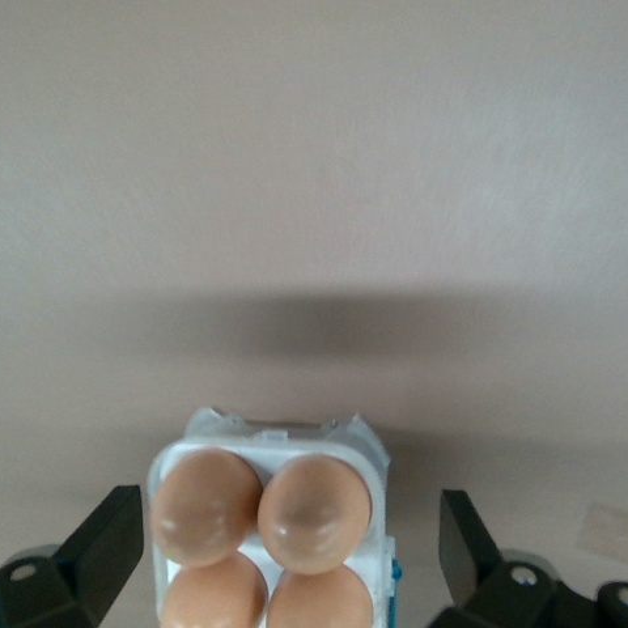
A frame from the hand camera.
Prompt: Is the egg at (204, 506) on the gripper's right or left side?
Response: left

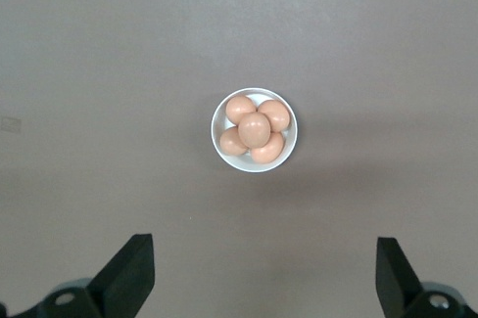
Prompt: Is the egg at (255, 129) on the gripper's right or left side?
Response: left

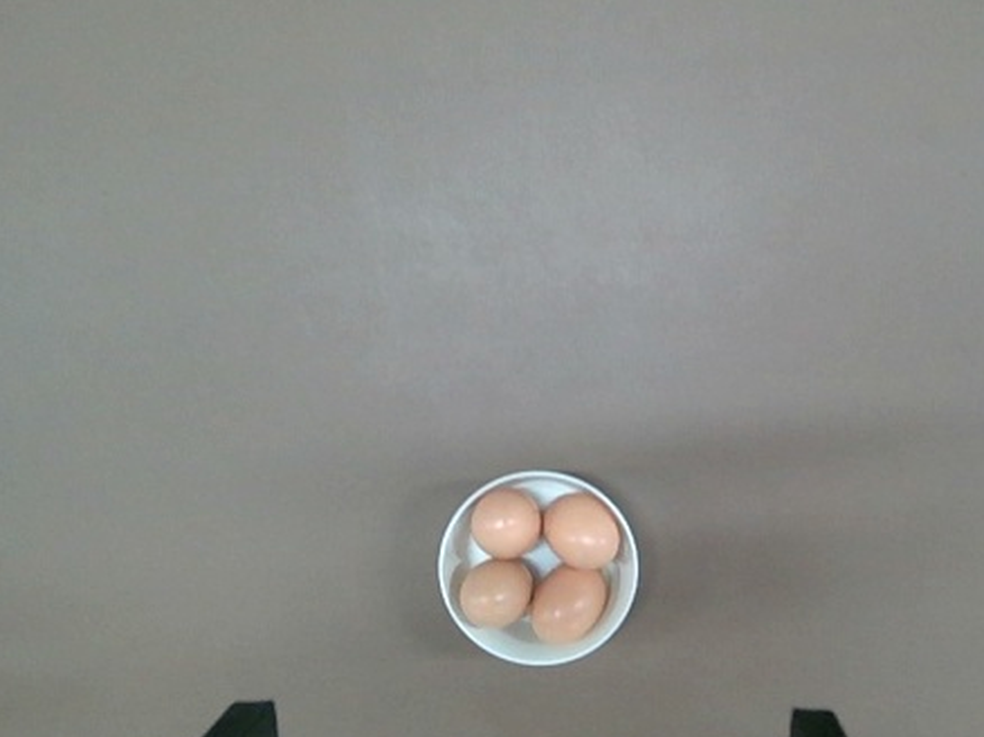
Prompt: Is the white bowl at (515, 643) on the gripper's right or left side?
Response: left

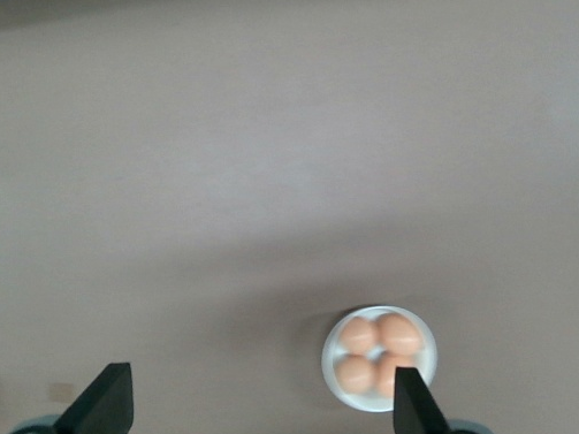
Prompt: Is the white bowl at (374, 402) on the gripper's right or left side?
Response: right

